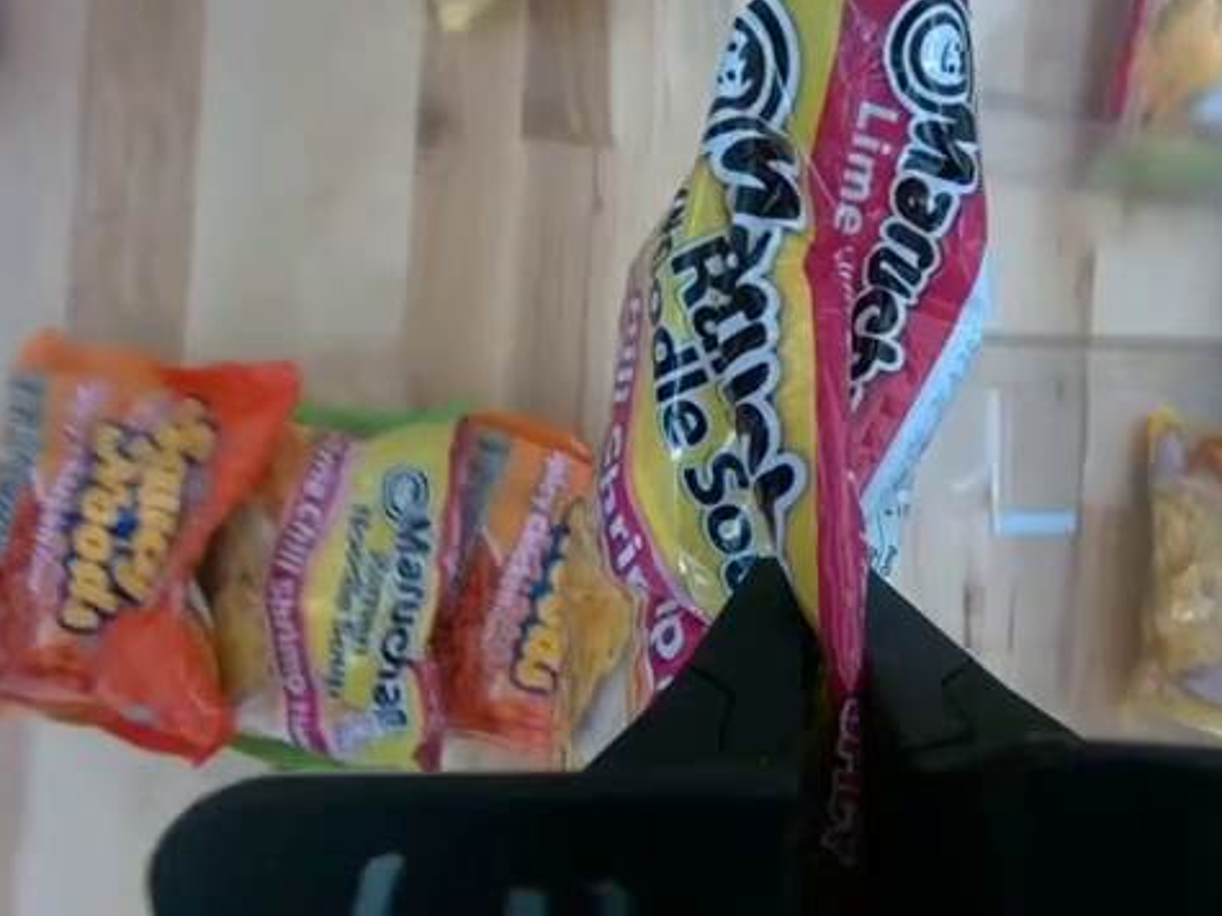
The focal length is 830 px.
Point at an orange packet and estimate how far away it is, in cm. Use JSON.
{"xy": [137, 436], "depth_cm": 28.9}
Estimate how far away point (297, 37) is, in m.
0.342
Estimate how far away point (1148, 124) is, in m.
0.354
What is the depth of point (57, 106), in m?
0.330
